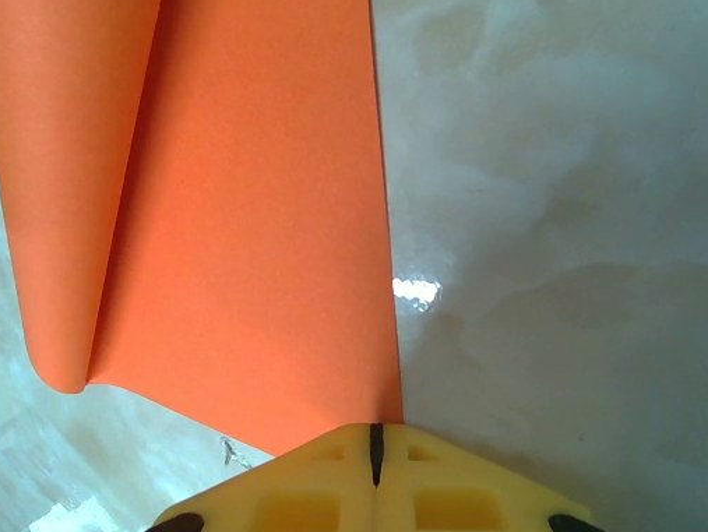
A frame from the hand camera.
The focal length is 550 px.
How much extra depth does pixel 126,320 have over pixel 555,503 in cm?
Pixel 126,320 is farther by 6.3 cm.

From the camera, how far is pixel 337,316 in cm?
About 9.0 cm from the camera.

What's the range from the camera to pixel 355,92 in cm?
It's 7.2 cm away.

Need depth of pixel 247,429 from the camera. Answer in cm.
I'd estimate 11.9 cm.

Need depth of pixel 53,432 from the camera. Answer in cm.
Around 19.2 cm.

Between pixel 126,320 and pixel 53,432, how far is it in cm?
About 9.3 cm, straight-line.

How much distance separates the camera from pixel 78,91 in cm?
Maybe 7.9 cm.

